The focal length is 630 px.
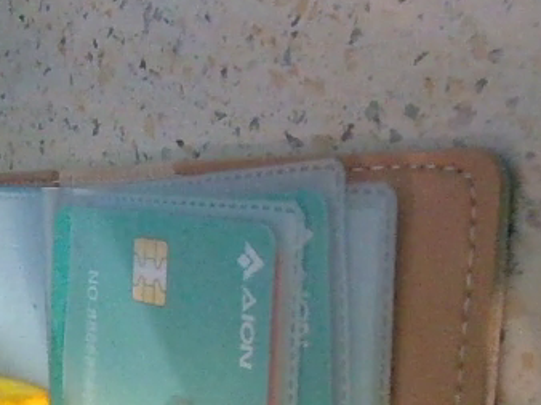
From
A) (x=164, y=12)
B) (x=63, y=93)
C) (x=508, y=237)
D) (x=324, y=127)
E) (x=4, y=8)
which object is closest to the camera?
(x=508, y=237)

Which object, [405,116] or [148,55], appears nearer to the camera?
[405,116]

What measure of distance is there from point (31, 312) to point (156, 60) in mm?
60

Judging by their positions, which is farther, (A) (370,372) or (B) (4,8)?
(B) (4,8)

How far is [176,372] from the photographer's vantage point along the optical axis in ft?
0.33

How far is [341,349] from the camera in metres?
0.09

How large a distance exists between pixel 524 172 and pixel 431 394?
30 mm

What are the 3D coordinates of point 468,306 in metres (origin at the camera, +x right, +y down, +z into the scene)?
(0.024, 0.013, 0.077)

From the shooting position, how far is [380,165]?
3.49 inches

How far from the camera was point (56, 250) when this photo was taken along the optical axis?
12.4 cm

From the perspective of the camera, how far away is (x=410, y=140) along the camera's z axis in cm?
8.7

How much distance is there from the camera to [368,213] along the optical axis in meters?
0.09

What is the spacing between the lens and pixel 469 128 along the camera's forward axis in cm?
8.2

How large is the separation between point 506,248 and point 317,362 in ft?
0.10

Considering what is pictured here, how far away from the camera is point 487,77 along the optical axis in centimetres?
8.1

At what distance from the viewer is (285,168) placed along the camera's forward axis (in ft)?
0.31

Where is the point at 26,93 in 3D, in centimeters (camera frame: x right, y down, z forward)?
(-6.2, -2.7, 16.2)

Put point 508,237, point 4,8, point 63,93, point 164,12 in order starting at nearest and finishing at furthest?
point 508,237 → point 164,12 → point 63,93 → point 4,8

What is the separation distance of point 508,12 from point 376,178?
0.03 m

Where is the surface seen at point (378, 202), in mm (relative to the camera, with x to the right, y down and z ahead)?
(14, 0, 84)

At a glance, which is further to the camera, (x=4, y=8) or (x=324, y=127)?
(x=4, y=8)

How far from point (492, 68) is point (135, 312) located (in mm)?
68
